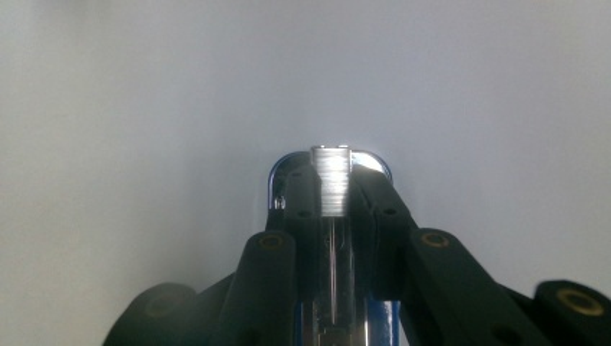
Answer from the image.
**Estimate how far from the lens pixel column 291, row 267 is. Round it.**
6 centimeters

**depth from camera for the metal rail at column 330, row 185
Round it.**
10 centimeters

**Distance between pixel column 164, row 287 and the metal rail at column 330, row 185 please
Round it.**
5 centimeters

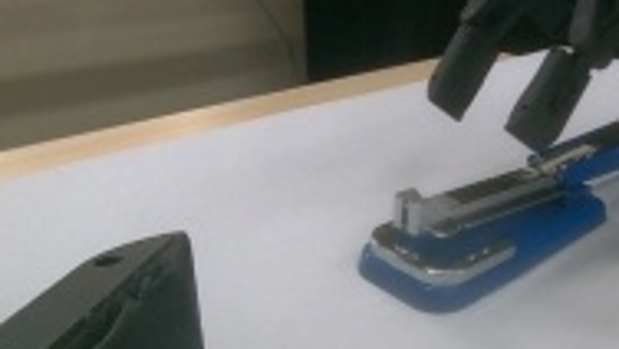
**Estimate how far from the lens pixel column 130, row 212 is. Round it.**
37 centimeters

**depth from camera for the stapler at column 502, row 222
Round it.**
32 centimeters

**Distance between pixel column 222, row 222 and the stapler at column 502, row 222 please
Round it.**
14 centimeters

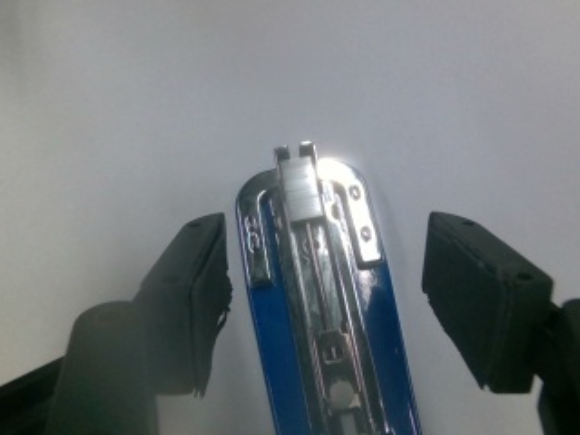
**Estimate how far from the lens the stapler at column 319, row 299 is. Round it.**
13 centimeters

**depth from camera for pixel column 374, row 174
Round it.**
18 centimeters

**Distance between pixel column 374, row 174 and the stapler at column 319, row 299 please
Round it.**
7 centimeters

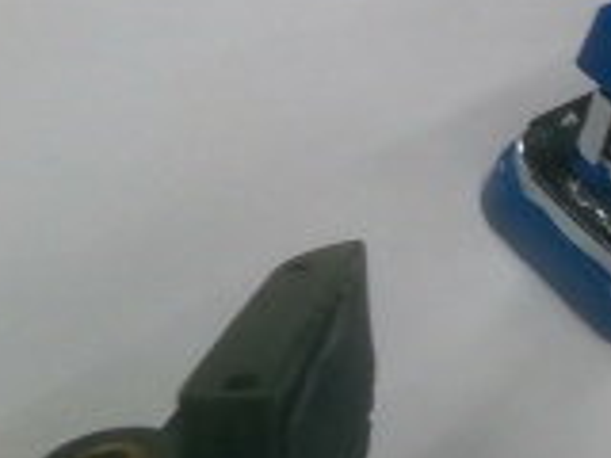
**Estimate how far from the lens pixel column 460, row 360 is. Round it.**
15 centimeters

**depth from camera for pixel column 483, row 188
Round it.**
18 centimeters

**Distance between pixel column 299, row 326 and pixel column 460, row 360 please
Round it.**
8 centimeters

